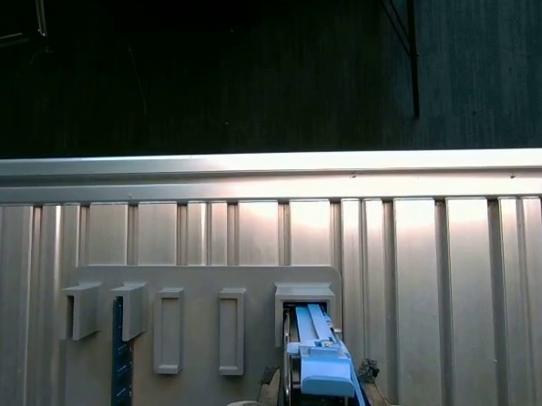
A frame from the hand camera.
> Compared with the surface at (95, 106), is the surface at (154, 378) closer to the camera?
yes
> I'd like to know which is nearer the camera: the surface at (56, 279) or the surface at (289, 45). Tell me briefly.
Going with the surface at (56, 279).
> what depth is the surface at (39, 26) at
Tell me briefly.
112.6cm.
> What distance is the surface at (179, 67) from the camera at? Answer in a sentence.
The depth is 110.5cm.
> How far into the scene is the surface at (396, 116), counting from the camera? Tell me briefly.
About 105.6cm.
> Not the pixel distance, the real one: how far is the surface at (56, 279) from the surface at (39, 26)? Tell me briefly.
Roughly 118.1cm in a straight line.
